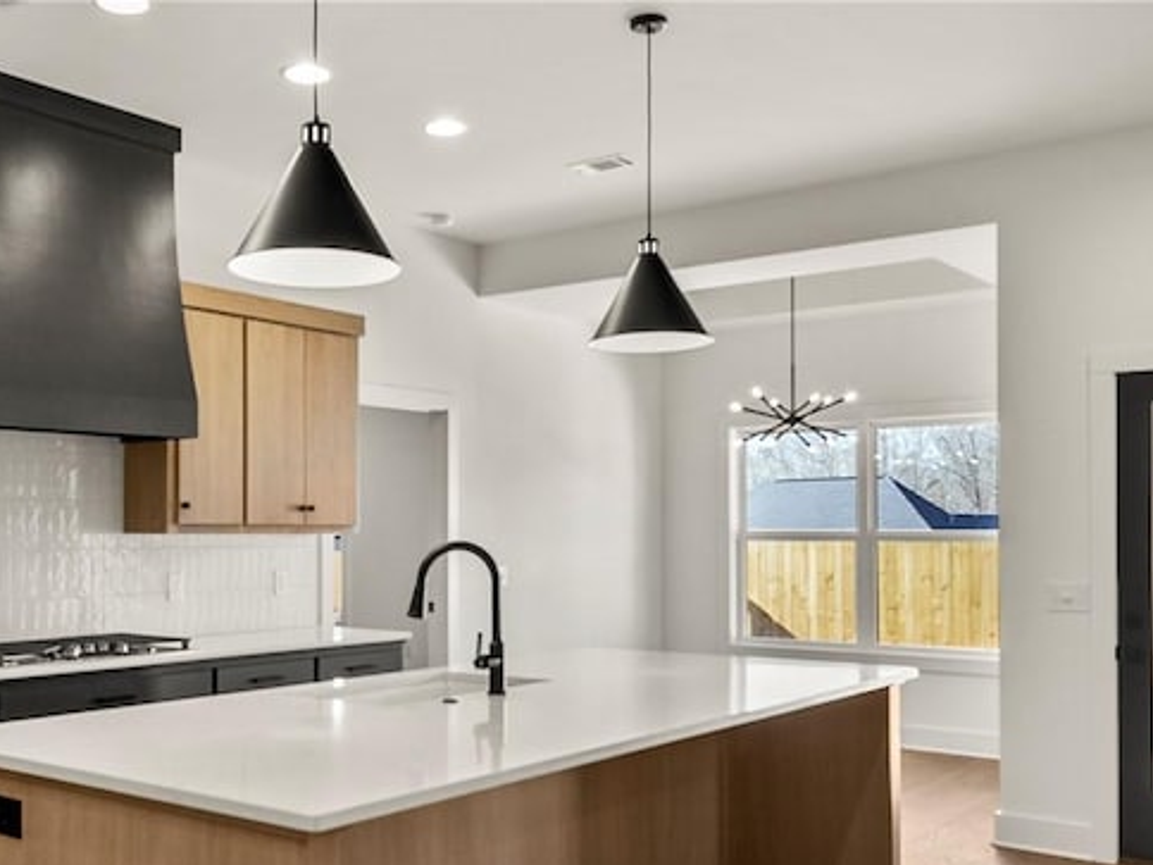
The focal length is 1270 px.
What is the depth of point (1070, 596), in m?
5.164
